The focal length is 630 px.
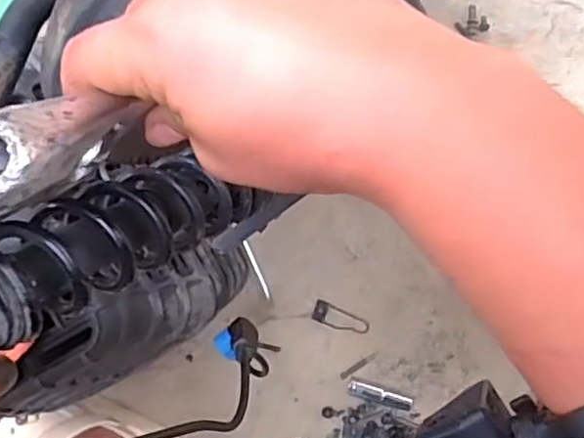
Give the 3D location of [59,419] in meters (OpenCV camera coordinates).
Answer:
(-0.259, 0.228, 0.737)

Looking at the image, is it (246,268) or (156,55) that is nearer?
(156,55)

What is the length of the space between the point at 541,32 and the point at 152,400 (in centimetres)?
62.8

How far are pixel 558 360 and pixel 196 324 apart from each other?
0.49 m

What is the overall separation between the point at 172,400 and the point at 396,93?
0.68 metres

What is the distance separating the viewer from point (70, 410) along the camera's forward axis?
742mm

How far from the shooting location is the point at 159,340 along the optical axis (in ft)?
1.95

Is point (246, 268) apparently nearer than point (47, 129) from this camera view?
No

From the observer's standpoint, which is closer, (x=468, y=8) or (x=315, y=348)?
(x=468, y=8)

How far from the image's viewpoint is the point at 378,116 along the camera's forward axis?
178 mm

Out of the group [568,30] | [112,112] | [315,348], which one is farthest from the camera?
[315,348]

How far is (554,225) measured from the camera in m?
0.15

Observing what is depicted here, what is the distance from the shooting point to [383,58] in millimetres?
184

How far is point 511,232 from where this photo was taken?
0.16 meters

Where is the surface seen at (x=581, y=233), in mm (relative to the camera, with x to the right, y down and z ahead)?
(75, 4, 153)

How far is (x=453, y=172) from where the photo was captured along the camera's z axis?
167 millimetres

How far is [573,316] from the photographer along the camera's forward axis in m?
0.15

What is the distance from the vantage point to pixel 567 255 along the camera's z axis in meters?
0.15

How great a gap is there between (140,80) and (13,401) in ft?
1.48

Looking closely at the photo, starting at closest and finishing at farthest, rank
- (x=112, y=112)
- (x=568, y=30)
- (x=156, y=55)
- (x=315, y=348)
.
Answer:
(x=156, y=55), (x=112, y=112), (x=568, y=30), (x=315, y=348)

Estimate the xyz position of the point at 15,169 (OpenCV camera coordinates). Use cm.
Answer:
(-7.9, -1.4, 19.5)

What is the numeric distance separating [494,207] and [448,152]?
2.0cm
